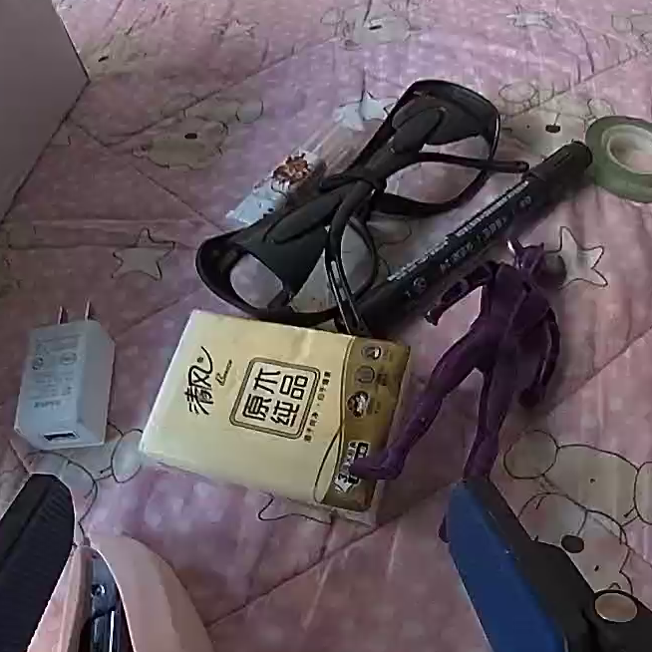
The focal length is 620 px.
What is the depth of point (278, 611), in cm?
16.9
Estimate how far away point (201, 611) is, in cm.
17.3
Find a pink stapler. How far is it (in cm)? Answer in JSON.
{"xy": [141, 632], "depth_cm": 14.4}
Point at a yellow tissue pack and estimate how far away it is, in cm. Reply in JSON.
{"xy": [275, 408], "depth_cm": 18.0}
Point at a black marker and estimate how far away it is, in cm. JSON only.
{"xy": [470, 233], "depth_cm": 21.4}
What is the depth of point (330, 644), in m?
0.159
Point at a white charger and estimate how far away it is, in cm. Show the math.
Position in the image: (63, 385)
Edge pixels: (58, 449), (72, 320)
Span in pixels = √((72 − 58)² + (449 − 320)²) = 130 px
Real span ≈ 4.8 cm
Depth = focal length × real span / span in pixels = 620 × 4.8 / 130 = 22.9 cm
